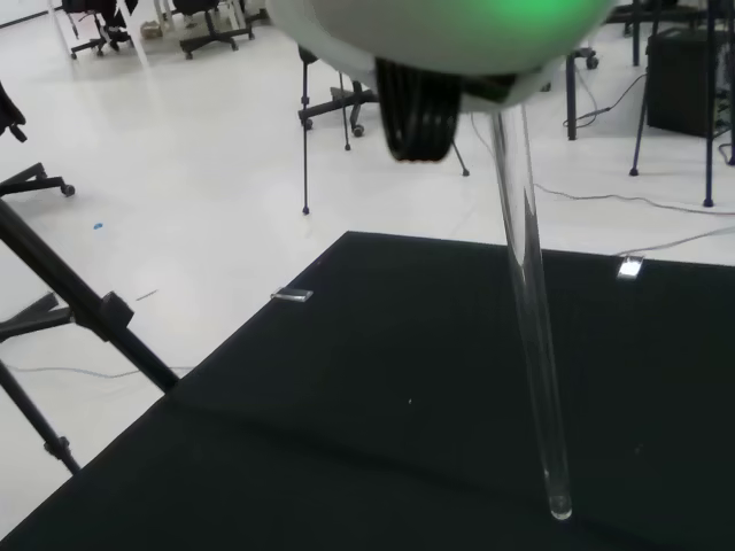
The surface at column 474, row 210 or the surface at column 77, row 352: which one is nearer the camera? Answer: It's the surface at column 77, row 352.
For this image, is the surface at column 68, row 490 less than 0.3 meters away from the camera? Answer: no
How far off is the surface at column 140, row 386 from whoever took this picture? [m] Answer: Looks like 1.88 meters.
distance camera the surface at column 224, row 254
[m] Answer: Roughly 2.58 meters.
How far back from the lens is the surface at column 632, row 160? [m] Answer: 2.69 meters from the camera.
